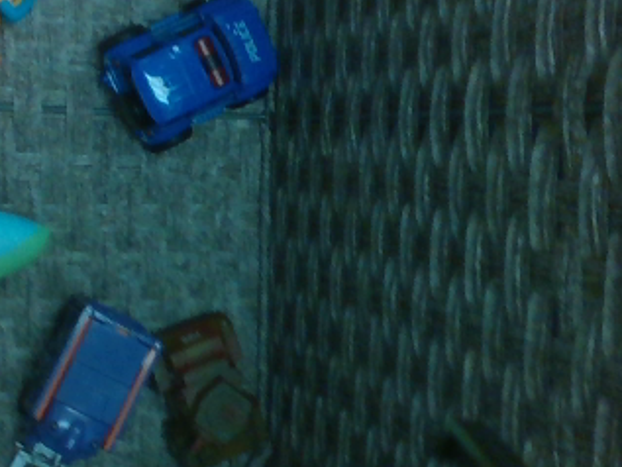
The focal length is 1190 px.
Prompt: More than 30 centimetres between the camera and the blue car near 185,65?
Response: Yes

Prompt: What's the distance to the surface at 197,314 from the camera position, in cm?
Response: 66.3 centimetres

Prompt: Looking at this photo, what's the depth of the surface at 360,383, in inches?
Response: 22.8 inches

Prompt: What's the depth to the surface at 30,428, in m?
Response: 0.612 metres

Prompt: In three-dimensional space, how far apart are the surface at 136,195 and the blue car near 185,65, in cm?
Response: 8.2 centimetres

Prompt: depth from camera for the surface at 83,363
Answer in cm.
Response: 60.0 centimetres

